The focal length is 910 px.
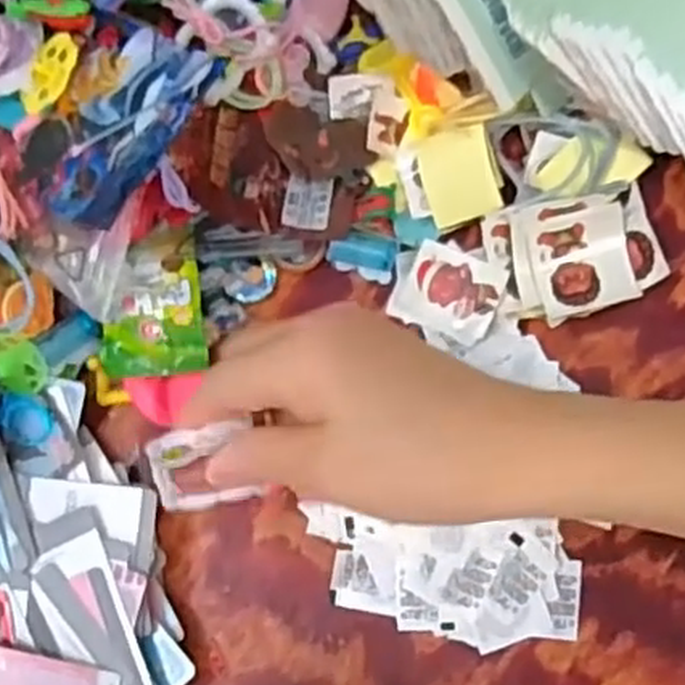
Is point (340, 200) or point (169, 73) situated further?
point (340, 200)

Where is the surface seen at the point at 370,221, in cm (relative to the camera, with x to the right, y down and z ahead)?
(1.2, -5.0, 39.6)

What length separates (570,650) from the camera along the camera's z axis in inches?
13.80

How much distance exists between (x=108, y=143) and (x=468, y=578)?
0.219 m

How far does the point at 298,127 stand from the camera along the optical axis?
0.402 metres

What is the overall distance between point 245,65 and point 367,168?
65mm

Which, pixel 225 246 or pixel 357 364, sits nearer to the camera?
pixel 357 364

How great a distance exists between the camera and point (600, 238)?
1.247 ft

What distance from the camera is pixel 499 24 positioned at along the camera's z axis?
361 millimetres

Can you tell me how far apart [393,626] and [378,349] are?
5.37 inches

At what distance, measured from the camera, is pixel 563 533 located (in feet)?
1.179

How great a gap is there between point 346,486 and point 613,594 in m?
0.141

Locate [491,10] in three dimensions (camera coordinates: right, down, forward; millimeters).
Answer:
(56, -122, 358)

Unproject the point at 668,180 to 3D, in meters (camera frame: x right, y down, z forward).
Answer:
(0.136, -0.066, 0.388)

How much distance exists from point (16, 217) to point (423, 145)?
167 mm

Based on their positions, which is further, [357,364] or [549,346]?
[549,346]

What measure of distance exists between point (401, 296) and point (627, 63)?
125 mm

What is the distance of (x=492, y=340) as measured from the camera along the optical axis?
1.256 ft

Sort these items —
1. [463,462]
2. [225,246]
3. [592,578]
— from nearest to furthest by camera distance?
[463,462] < [592,578] < [225,246]

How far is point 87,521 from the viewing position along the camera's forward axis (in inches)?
14.84

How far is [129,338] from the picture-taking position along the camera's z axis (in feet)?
1.271

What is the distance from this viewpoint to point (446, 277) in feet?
1.280

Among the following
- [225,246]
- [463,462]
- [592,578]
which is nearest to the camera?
[463,462]
